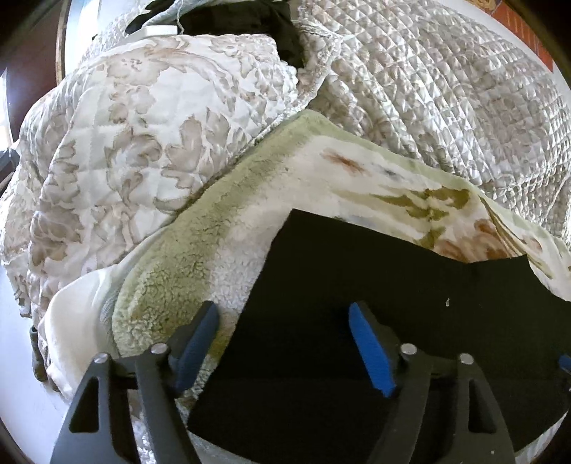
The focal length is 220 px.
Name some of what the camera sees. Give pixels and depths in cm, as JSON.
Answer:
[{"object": "quilted bedspread", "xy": [428, 89], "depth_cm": 29.5}, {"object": "floral fleece blanket", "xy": [200, 257], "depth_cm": 13.1}]

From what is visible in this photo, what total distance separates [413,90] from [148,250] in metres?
0.52

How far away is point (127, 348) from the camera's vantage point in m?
0.08

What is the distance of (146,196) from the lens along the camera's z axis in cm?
14.3

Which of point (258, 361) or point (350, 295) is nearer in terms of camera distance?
point (258, 361)

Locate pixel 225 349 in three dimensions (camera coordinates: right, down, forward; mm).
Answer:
(-28, 51, 97)

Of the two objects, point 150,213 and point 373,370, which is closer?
point 373,370

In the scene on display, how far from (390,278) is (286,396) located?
98 millimetres

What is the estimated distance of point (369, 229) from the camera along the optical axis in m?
0.16

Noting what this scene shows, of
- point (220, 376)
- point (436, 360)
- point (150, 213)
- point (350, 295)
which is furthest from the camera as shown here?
point (150, 213)

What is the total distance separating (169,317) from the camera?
0.336ft

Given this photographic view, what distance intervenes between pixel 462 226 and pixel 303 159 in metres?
0.23

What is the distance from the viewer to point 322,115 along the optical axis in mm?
396

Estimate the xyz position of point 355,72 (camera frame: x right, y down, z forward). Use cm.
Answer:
(14.6, -34.4, 32.0)

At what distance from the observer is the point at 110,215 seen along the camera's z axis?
13.6 cm

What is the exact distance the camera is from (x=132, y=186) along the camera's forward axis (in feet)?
0.44

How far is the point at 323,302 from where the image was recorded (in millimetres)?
117

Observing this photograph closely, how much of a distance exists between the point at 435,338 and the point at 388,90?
1.466 feet
